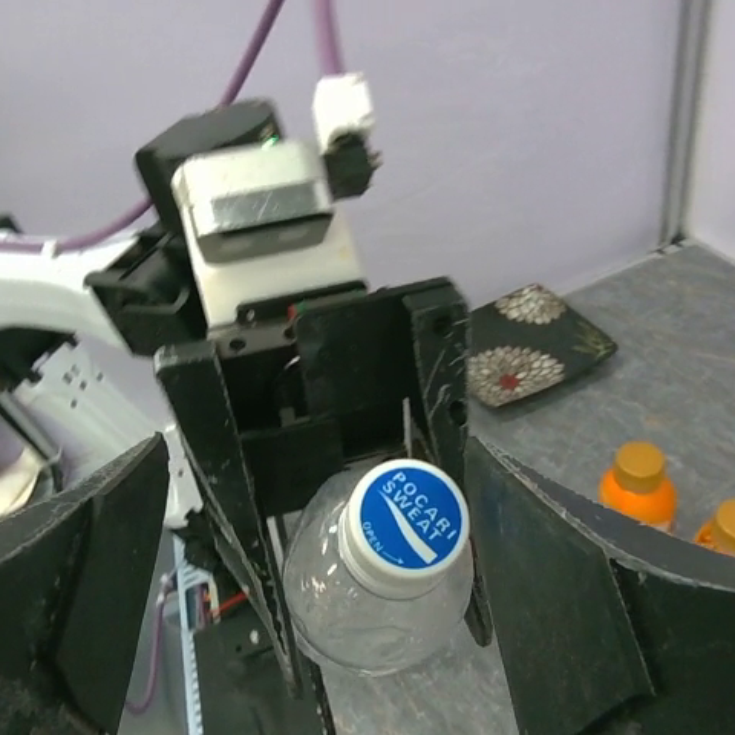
Side to side, the width of the cap located at column 405, row 529 is about 2.8 cm.
Between the cap located at column 405, row 529 and the orange bottle located at column 636, row 486, the greater distance from the camera belongs to the orange bottle.
Taking depth into account, the orange bottle located at column 636, row 486 and the cap located at column 405, row 529 are 45.1 cm apart.
